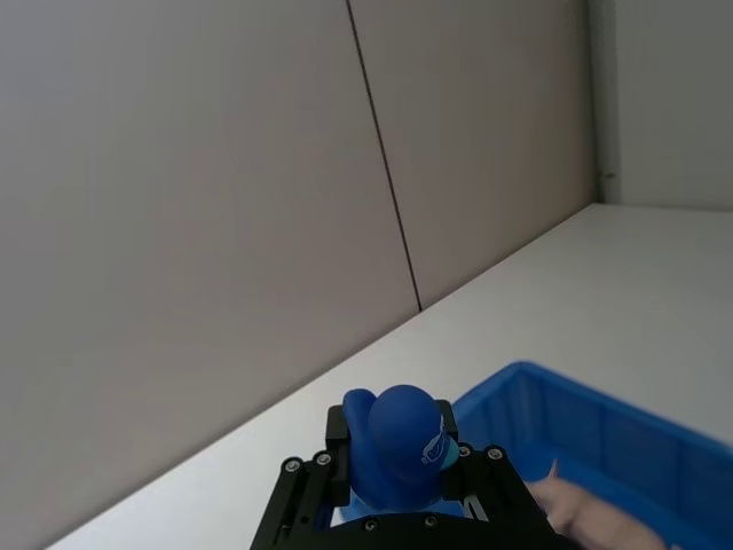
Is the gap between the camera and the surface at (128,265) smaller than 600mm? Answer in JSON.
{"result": true}
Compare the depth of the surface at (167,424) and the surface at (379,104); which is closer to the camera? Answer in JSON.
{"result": "surface at (167,424)"}
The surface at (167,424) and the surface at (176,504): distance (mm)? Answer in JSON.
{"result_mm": 78}
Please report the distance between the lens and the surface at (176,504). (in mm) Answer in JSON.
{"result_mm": 378}
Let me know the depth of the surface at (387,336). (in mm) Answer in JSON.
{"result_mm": 556}
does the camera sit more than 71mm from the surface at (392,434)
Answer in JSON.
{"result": true}
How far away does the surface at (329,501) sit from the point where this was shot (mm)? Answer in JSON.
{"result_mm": 148}
